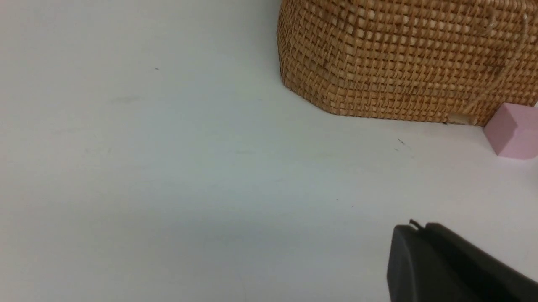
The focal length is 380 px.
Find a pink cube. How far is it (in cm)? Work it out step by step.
Position in the image: (510, 130)
Edges: (510, 103), (510, 157)
Apparent span = 157 - 103 = 54 px
Physical span ~ 4.7 cm
Depth = focal length * physical span / apparent span = 380 * 4.7 / 54 = 33.1 cm
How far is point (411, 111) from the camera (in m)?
0.336
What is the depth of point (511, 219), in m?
0.284
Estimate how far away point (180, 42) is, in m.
0.374
